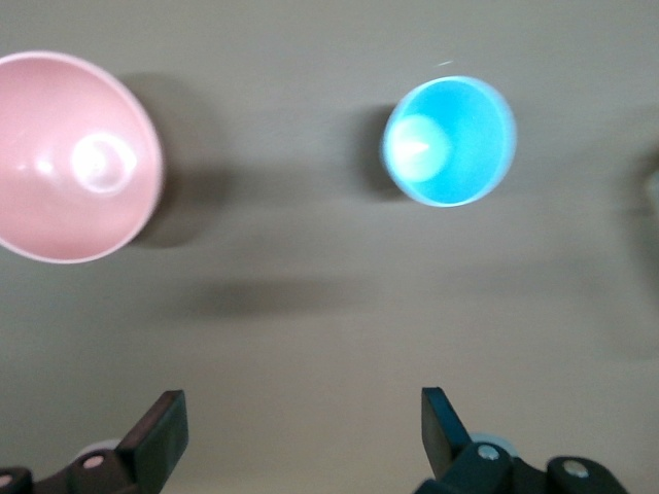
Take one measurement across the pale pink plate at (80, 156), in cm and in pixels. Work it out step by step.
Physical size ~ 13.1 cm
Opposite edges: (81, 60), (81, 261)
Size in pixels = 261 - 60 = 201 px
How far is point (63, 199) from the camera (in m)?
0.301
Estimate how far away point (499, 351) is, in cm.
35.7
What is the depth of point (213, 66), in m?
0.303
